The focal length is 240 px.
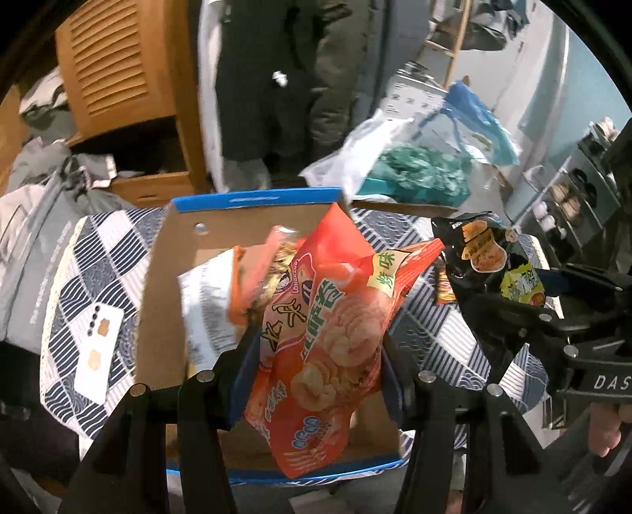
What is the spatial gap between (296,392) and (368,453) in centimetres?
15.6

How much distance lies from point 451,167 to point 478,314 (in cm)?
48.4

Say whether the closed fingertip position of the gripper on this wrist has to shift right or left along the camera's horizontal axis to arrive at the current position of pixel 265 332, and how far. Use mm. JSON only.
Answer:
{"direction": "left", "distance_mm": 24}

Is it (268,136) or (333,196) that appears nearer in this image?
(333,196)

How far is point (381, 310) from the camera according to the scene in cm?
9.0

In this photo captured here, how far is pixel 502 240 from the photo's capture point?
11.4cm

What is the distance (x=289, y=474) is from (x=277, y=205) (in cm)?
27.7

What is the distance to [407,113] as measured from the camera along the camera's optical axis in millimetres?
606

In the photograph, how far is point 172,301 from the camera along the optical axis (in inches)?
9.94

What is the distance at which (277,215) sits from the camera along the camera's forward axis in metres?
0.31

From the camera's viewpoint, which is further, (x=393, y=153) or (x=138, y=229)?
(x=393, y=153)

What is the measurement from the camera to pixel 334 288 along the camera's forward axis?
0.319 ft

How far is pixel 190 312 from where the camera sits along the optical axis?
7.52 inches

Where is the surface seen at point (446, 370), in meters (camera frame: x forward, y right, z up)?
(0.299, 0.196, -0.155)

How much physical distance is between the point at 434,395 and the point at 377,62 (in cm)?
54.8

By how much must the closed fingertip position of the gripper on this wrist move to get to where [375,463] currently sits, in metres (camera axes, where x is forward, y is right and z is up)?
(0.009, 0.048, -0.120)

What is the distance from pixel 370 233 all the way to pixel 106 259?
46.9cm

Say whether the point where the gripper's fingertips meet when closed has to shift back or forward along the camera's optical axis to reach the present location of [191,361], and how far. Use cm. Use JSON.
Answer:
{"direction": "forward", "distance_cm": 5.0}

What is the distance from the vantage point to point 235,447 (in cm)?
21.5

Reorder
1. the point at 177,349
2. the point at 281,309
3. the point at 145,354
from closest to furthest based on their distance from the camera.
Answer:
the point at 281,309, the point at 145,354, the point at 177,349

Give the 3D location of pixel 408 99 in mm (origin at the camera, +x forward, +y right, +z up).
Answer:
(562, 283, 505)

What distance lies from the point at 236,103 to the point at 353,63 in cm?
24.7

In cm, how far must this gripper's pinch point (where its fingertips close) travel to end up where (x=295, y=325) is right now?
2.6

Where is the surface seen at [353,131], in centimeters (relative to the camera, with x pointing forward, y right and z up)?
(44.6, 8.2, 28.1)

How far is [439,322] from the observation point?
0.34 metres

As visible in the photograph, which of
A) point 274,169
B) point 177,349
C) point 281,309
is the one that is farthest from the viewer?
point 274,169

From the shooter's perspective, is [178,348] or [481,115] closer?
[178,348]
